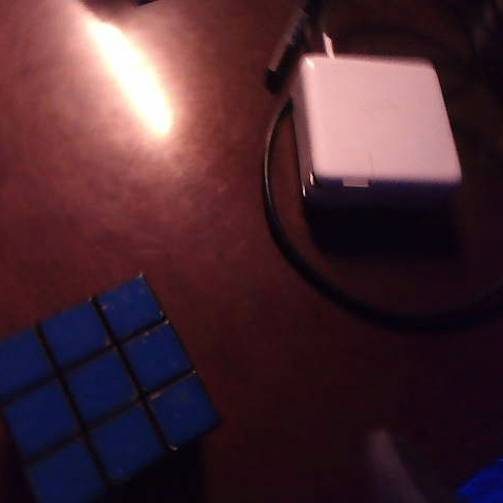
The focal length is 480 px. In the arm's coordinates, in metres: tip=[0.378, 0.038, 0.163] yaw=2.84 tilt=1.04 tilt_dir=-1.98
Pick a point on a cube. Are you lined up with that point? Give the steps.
Cube: at (100, 389)
Going straight down, the gripper lands at: (160, 455)
Gap right in the image ≈ -0.020 m
Gap up in the image ≈ 0.018 m
Image right, in the arm's axes = (cos(yaw), sin(yaw)) = (cos(2.84), sin(2.84)) = (-0.955, 0.297)
Image up, in the arm's axes = (-sin(yaw), cos(yaw)) = (-0.297, -0.955)
Move = gap right × image right + gap up × image up = -0.020 × (-0.955, 0.297) + 0.018 × (-0.297, -0.955) = (0.014, -0.023) m
Target = tip + move = (0.378, 0.038) + (0.014, -0.023) = (0.392, 0.015) m
Length of the move = √(0.014² + (-0.023)²) = 0.027 m
Lined up (within 0.02 m)? 0.027 ≥ 0.02, so no
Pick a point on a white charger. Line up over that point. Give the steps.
White charger: at (376, 119)
Going straight down, the gripper lands at: (160, 455)
Gap right in the image ≈ 0.101 m
Gap up in the image ≈ 0.164 m
Image right, in the arm's axes = (cos(yaw), sin(yaw)) = (cos(2.84), sin(2.84)) = (-0.955, 0.297)
Image up, in the arm's axes = (-sin(yaw), cos(yaw)) = (-0.297, -0.955)
Move = gap right × image right + gap up × image up = 0.101 × (-0.955, 0.297) + 0.164 × (-0.297, -0.955) = (-0.145, -0.127) m
Target = tip + move = (0.378, 0.038) + (-0.145, -0.127) = (0.233, -0.089) m
Length of the move = √((-0.145)² + (-0.127)²) = 0.193 m
Lined up to begin with (within 0.02 m)? 0.193 ≥ 0.02, so no
